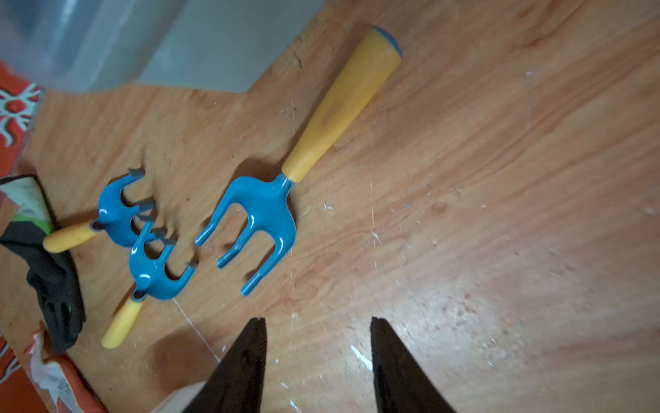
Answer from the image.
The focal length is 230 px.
The horizontal and vertical correction to target the wooden handle seen at [374, 61] is 2.8 centimetres to the right and 9.6 centimetres up.
